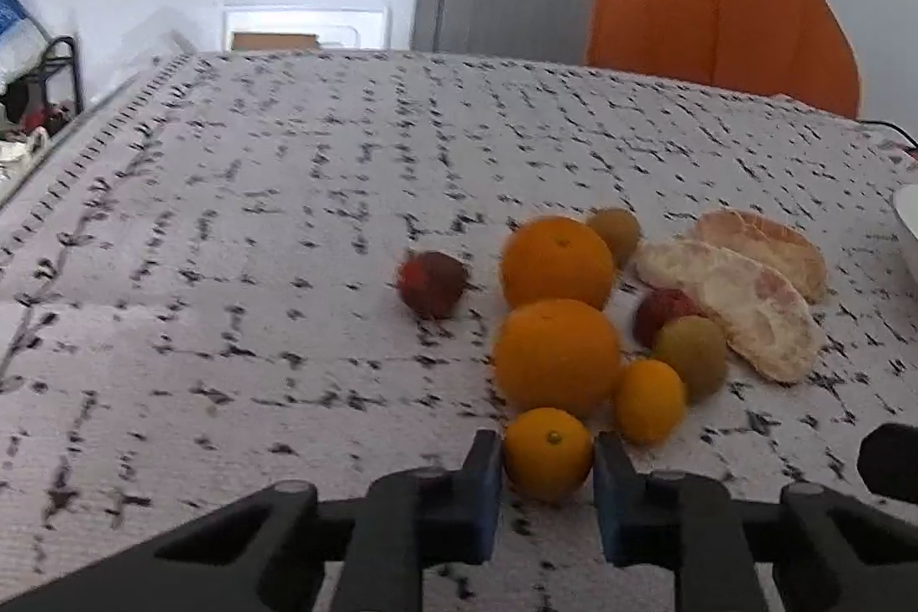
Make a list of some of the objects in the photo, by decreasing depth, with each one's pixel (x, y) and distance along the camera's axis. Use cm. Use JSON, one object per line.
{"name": "peeled pomelo segment", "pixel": [781, 248], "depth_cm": 28.5}
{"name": "brown round fruit", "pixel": [619, 228], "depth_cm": 26.4}
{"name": "peeled pomelo segment", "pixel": [763, 318], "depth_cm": 23.7}
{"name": "brown round fruit", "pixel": [658, 308], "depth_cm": 22.3}
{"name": "orange", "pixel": [546, 258], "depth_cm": 21.2}
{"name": "brown round fruit", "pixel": [431, 284], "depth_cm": 21.0}
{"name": "brown round fruit", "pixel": [695, 347], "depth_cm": 20.2}
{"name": "orange", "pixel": [650, 398], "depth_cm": 18.5}
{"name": "orange", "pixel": [564, 354], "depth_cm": 17.9}
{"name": "orange", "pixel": [548, 452], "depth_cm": 14.1}

